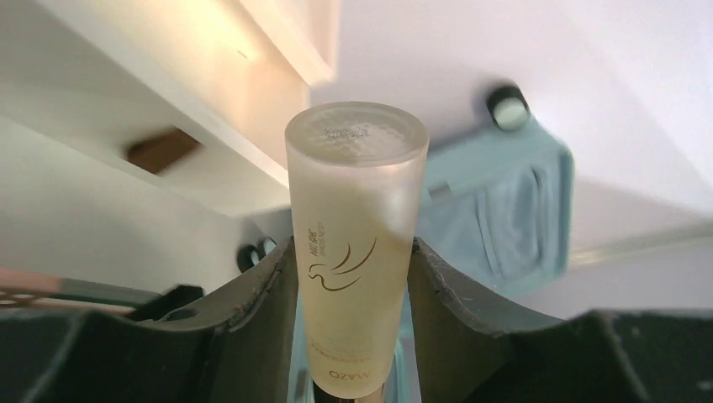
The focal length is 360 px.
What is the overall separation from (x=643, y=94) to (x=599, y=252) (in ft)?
1.517

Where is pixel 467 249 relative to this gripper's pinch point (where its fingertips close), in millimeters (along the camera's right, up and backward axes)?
(213, -72, -546)

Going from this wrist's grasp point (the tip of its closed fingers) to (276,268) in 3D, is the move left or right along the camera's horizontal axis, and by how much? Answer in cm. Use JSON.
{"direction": "left", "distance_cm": 2.3}

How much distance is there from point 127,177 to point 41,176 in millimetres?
86

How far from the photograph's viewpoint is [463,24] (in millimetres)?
493

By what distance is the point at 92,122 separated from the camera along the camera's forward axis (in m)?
0.177

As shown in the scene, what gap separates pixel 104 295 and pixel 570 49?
63.2 cm

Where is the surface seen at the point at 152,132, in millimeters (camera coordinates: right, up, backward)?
(-107, 37, -187)

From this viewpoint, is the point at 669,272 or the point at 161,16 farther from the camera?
the point at 669,272

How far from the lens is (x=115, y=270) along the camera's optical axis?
357 mm

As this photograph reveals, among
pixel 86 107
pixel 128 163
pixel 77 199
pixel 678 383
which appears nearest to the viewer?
pixel 678 383

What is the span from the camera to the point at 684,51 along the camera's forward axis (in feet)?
1.759

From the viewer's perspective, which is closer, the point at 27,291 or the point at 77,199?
the point at 27,291

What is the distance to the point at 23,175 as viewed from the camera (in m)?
0.302

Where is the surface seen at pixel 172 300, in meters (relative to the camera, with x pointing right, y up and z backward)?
(-0.126, -0.067, -0.244)

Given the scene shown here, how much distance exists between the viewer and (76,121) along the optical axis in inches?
6.92

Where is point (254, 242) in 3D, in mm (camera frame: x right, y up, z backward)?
(-172, -65, -599)

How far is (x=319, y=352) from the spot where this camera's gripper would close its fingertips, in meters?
0.046

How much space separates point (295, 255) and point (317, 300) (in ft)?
0.062

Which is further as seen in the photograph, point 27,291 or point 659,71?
point 659,71

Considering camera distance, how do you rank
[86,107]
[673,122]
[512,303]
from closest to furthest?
[512,303], [86,107], [673,122]

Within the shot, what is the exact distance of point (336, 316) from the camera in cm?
13.2

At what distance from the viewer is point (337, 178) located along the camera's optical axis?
0.099 meters

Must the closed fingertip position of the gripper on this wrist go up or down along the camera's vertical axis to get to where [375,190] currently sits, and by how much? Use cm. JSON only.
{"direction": "up", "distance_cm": 2.1}

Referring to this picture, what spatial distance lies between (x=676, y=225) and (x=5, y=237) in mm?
1178

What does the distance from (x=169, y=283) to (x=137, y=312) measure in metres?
0.209

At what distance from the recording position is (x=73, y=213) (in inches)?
13.08
